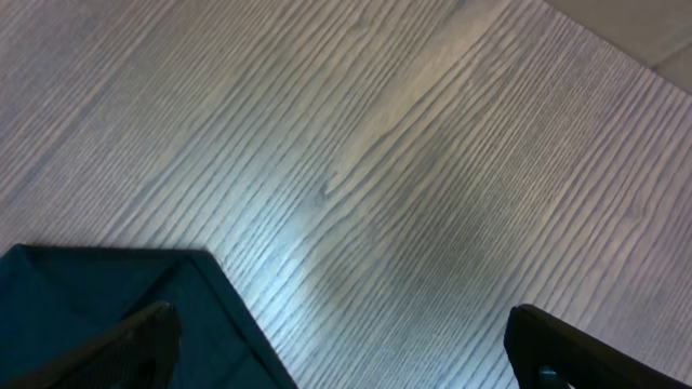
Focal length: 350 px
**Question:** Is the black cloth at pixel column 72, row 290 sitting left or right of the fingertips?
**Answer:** Left

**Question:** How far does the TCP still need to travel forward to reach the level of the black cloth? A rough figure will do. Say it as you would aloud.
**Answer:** Fourteen centimetres

